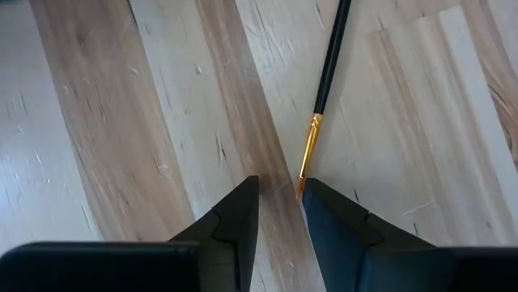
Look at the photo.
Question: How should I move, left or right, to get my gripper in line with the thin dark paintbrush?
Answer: Right

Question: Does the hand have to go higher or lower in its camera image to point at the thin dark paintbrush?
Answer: Up

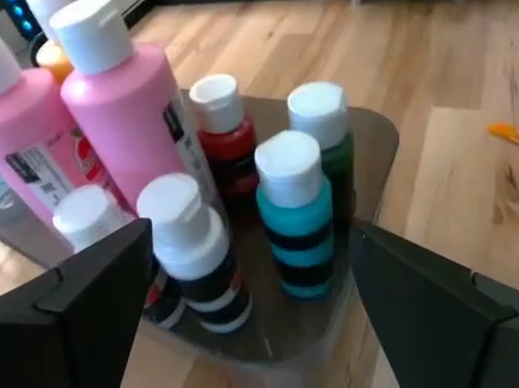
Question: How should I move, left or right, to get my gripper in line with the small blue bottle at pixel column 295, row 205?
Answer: Right

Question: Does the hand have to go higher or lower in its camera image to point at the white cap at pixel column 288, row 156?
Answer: Up

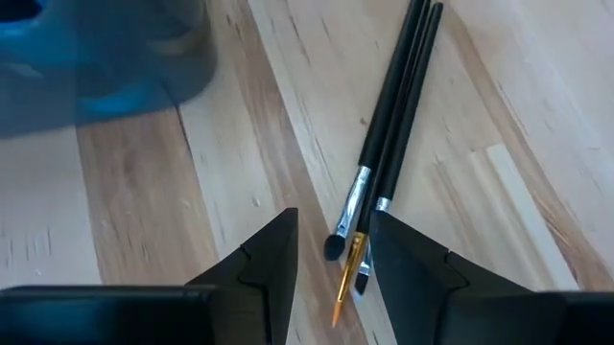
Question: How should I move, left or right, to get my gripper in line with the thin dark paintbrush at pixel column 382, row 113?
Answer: Right

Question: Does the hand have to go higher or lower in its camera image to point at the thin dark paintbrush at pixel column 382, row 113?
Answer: Up

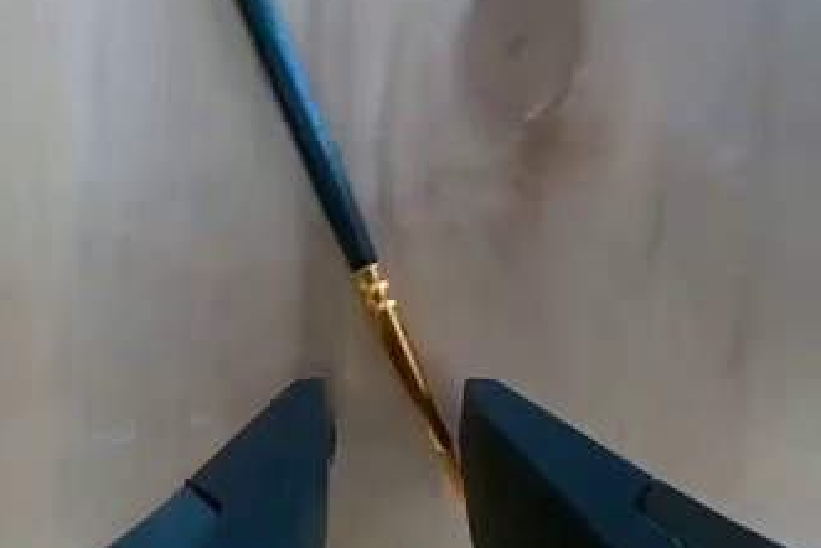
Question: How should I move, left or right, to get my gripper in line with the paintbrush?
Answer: Left

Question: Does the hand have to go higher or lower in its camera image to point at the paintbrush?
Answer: Up

